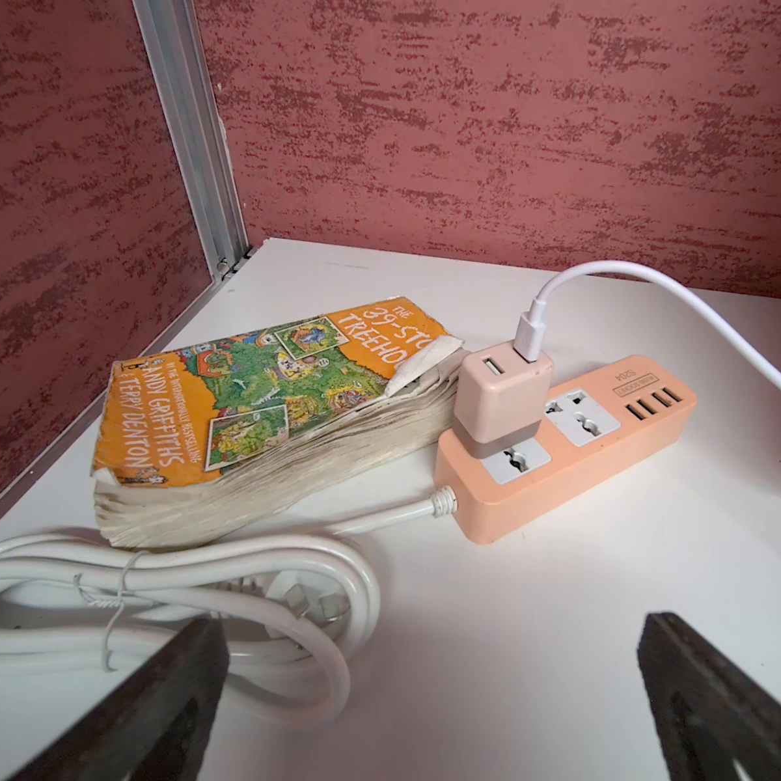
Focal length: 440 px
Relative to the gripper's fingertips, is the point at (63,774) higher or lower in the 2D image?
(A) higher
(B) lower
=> B
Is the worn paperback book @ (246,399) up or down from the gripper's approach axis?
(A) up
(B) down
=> B
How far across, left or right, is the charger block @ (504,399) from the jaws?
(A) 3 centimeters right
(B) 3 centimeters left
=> A
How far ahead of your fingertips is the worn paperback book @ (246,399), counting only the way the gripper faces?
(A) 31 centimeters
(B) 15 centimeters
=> B
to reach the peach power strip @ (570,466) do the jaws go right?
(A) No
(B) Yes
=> B
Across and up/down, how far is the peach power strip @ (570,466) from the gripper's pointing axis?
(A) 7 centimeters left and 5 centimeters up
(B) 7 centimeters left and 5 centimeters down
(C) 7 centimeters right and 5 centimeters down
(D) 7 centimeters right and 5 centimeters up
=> C
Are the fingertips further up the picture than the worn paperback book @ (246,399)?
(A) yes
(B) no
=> B
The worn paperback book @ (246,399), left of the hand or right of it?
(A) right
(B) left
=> B
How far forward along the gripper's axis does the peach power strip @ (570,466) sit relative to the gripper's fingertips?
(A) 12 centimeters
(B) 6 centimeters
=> A
